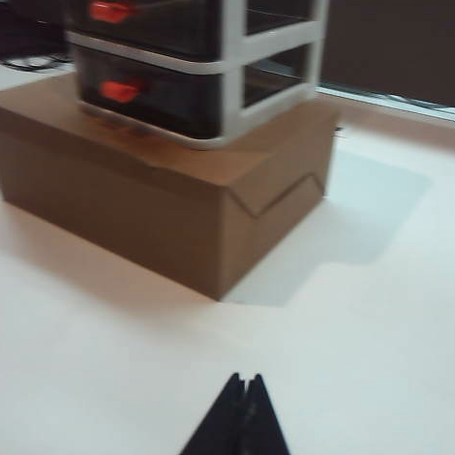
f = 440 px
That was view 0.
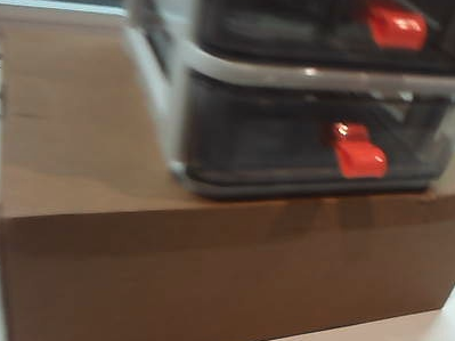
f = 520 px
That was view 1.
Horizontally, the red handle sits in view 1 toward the right.
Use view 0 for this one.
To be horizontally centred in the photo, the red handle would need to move right.
